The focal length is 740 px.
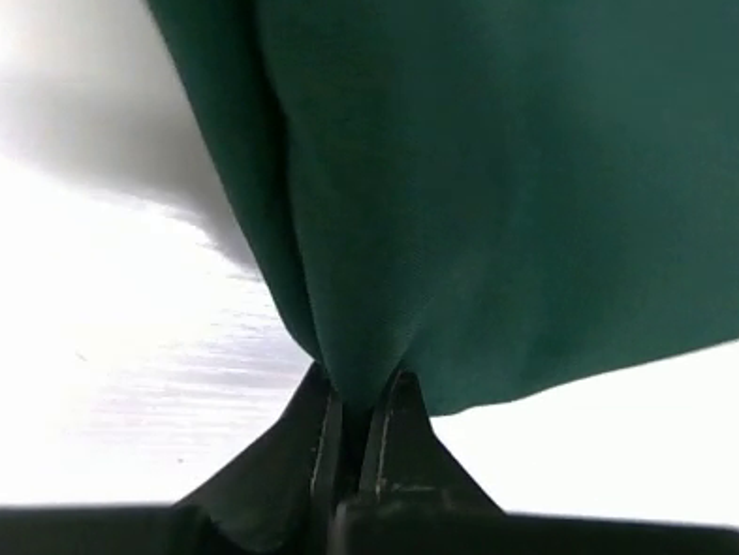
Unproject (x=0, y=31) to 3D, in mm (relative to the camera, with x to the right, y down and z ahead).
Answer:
(-59, -40, 121)

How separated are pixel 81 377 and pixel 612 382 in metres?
0.172

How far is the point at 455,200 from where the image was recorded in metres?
0.160

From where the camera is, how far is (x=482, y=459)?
0.249m

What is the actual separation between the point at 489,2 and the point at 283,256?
6.5 cm

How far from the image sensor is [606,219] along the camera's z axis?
184 millimetres

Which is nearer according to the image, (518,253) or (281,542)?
(281,542)

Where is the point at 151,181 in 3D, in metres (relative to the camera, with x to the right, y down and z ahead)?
(-0.042, -0.019, 0.146)

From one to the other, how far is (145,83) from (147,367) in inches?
2.66

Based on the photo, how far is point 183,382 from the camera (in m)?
0.178

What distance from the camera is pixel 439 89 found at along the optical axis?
144 mm

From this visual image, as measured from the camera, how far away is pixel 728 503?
1.181 feet

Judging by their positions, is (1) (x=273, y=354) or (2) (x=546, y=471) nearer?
(1) (x=273, y=354)

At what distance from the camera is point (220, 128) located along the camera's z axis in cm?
13.7

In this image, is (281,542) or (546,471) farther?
(546,471)

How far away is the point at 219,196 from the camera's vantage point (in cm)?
15.3

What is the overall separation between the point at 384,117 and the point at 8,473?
120mm

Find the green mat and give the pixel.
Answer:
[580, 125]
